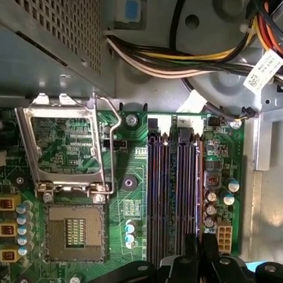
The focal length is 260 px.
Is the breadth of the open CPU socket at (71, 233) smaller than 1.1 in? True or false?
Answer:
false
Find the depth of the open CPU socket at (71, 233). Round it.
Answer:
7 in
